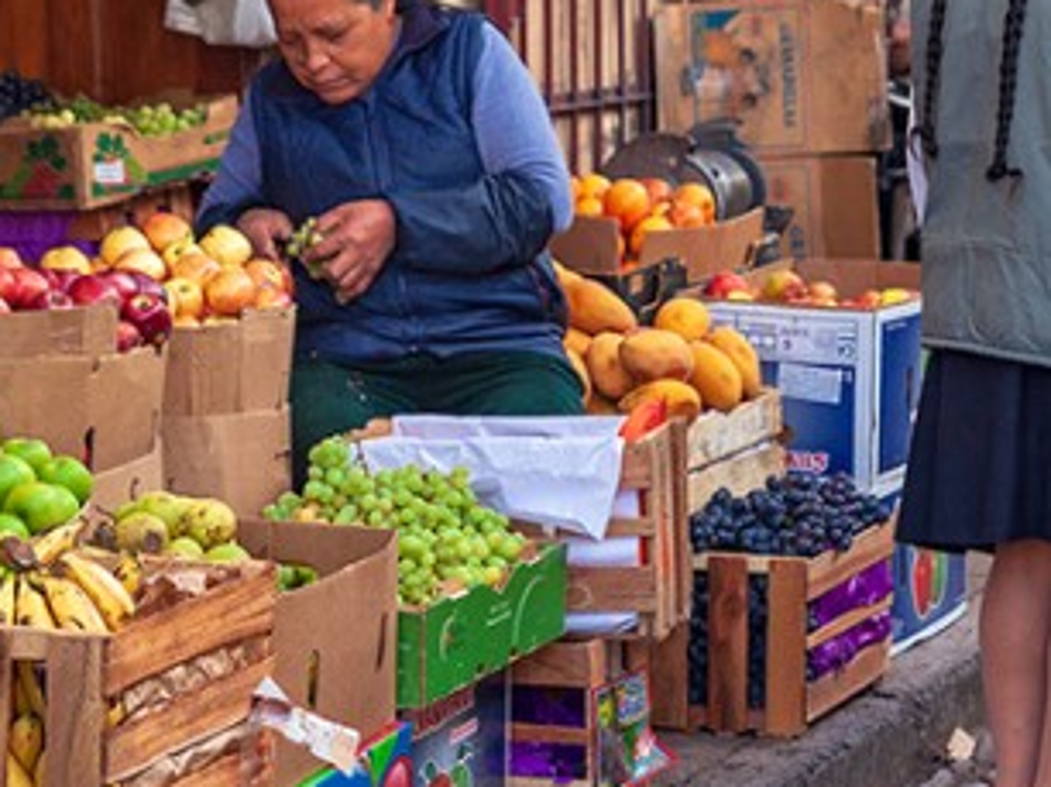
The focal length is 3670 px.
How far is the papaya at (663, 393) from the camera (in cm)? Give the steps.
Endpoints: (619, 401), (702, 406)
Real size ≈ 16.7 cm
Apparent size = √((702 − 619)² + (406 − 401)²) = 83 px
Depth = focal length × real size ÷ apparent size = 3670 × 16.7 ÷ 83 = 738.4 cm
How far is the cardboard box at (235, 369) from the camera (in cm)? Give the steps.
Endpoints: (161, 351), (293, 351)
Real size ≈ 23.7 cm
Apparent size = 293 − 161 = 132 px
Depth = focal length × real size ÷ apparent size = 3670 × 23.7 ÷ 132 = 658.9 cm
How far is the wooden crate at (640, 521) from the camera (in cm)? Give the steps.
Endpoints: (665, 423), (650, 640)
Real size ≈ 38.8 cm
Apparent size = √((665 − 650)² + (640 − 423)²) = 218 px
Depth = focal length × real size ÷ apparent size = 3670 × 38.8 ÷ 218 = 653.2 cm
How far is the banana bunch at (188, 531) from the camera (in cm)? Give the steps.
Endpoints: (112, 518), (238, 534)
Real size ≈ 19.7 cm
Apparent size = √((238 − 112)² + (534 − 518)²) = 127 px
Depth = focal length × real size ÷ apparent size = 3670 × 19.7 ÷ 127 = 569.3 cm
